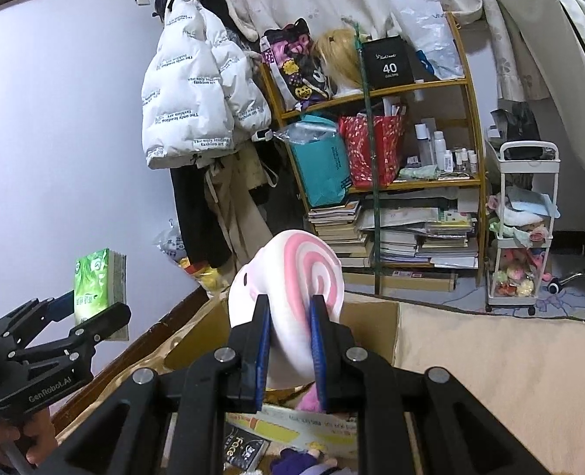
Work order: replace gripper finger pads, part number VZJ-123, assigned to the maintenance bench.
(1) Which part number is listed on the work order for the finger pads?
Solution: The part number is VZJ-123.
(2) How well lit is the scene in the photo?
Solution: The scene is brightly and fairly evenly lit.
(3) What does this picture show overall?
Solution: A black gripper holds a soft pink-and-white object above an open box of items in a cluttered room with shelves, hanging clothes and a bed or other flat beige surface.
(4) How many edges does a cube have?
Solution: Twelve edges
(5) I want to know how far the pink-and-white swirl-roll squishy toy @ <291, 275> is from the camera. Give it in inches.
Solution: 4.6in
(6) need distance the pink-and-white swirl-roll squishy toy @ <291, 275> to the point at <230, 79>
Give it in inches.
Solution: 33.7in
(7) What's farther from the viewpoint: the cardboard box @ <371, 318> or the point at <318, 261>?
Solution: the cardboard box @ <371, 318>
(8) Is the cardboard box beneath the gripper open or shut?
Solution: The box is open.
